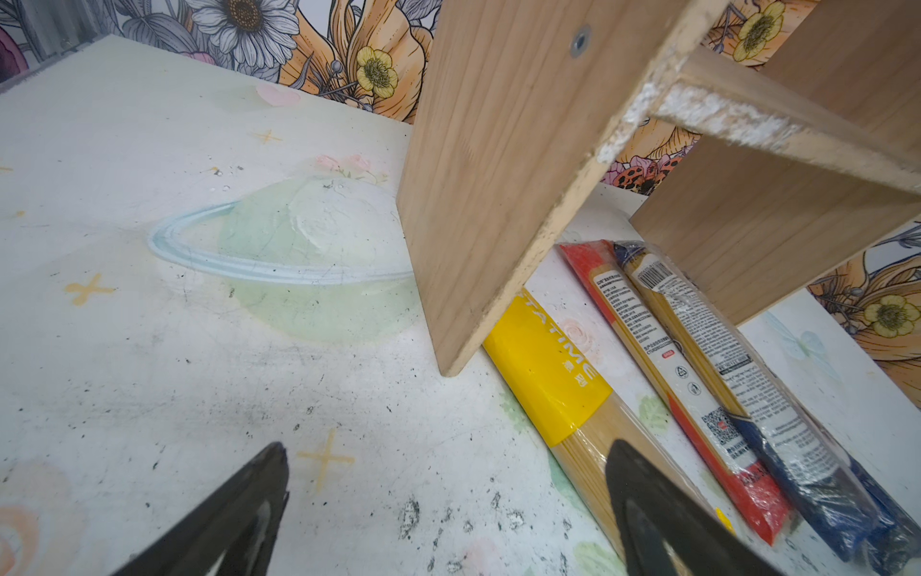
**If something is placed just left of the red-ended pack @ 753,490 in the picture, is it on the side of the red-ended pack @ 753,490 that faces the yellow pack @ 558,385? Answer in JSON.**
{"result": "yes"}

**In a mirror-image copy of the picture, is the red-ended pack @ 753,490 farther left than the yellow pack @ 558,385? Answer in JSON.**
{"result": "yes"}

